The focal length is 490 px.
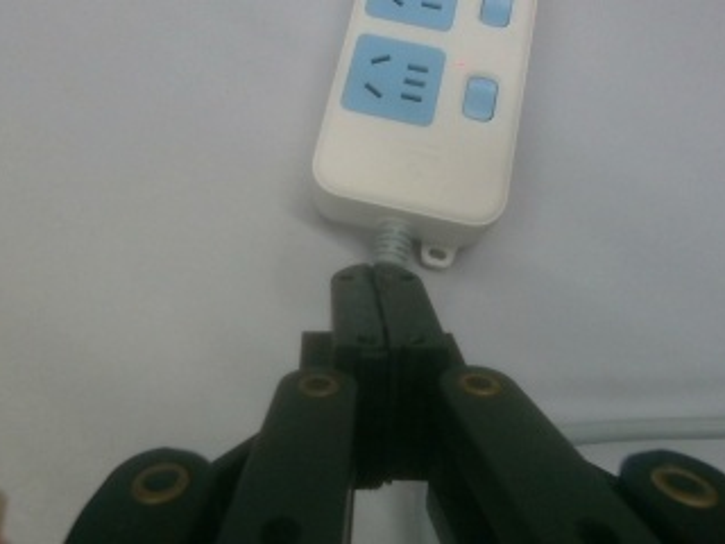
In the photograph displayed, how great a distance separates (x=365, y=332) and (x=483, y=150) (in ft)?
0.378

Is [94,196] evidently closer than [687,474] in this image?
No

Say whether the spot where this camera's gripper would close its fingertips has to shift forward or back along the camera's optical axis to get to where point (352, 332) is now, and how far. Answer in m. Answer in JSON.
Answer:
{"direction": "back", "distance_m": 0.025}

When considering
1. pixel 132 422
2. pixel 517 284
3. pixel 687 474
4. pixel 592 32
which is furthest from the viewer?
pixel 592 32

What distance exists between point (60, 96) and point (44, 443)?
14.3cm

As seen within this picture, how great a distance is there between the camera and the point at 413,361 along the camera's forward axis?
8.3 cm

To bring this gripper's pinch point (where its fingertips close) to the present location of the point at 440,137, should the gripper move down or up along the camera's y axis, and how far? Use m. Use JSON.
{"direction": "up", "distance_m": 0.055}

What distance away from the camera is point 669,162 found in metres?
0.219

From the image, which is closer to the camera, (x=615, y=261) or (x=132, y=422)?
(x=132, y=422)

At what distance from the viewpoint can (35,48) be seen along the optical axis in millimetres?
207

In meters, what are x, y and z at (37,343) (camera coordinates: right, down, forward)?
(-0.124, 0.027, 0.178)

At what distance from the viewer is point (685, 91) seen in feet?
0.750

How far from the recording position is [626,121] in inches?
8.75

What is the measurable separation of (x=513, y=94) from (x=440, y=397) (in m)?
0.148

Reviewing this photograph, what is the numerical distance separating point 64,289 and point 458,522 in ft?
0.575

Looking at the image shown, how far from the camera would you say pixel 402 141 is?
178 mm

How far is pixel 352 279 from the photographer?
0.400 feet

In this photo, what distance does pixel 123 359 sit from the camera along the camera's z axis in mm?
179

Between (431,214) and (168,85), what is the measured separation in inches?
5.07

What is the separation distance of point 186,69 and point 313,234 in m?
0.094

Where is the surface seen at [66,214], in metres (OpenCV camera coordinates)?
(-0.120, -0.023, 0.190)

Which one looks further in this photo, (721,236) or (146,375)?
(721,236)

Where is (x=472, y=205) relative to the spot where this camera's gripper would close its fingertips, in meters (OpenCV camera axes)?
(0.037, -0.030, 0.061)

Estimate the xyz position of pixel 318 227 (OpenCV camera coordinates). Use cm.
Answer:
(-1.8, -1.8, 19.8)

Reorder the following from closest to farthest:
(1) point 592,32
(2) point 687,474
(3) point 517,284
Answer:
(2) point 687,474 → (3) point 517,284 → (1) point 592,32

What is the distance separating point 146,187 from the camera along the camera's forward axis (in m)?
0.196

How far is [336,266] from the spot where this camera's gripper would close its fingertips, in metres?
0.083
